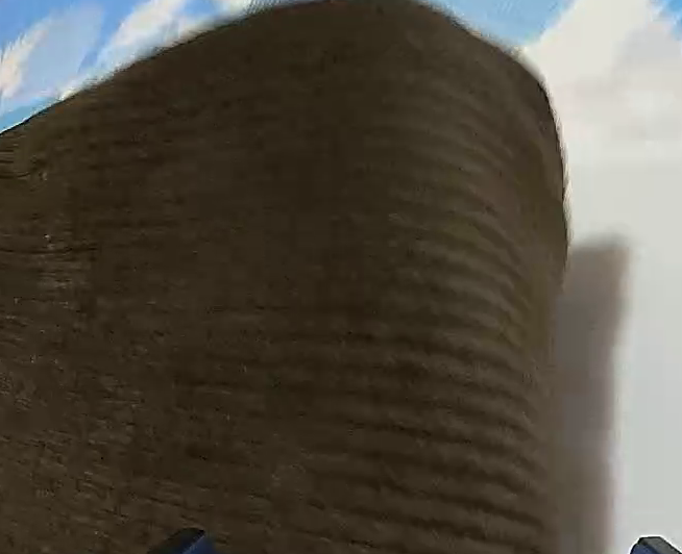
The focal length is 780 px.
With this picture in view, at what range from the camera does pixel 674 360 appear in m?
0.24

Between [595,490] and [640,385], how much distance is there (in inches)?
1.54

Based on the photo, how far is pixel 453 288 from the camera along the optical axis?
0.15 metres

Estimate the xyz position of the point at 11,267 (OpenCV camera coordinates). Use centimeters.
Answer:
(-9.2, -0.5, 20.6)

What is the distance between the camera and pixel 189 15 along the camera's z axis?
592 mm

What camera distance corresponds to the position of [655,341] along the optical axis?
0.807 ft

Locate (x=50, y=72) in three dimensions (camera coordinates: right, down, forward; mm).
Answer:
(-277, -198, 690)

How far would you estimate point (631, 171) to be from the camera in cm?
29.3

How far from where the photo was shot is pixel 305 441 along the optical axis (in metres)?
0.15

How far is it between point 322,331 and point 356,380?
13mm

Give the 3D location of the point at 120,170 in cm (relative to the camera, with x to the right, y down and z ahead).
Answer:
(-6.0, -3.0, 20.6)

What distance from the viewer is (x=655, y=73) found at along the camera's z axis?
31.9 centimetres

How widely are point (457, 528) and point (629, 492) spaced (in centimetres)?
10.7

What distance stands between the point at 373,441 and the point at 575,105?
23.3cm

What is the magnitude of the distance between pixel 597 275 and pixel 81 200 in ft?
0.58

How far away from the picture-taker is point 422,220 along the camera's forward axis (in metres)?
0.16

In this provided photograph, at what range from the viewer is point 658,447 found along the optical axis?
22.4cm
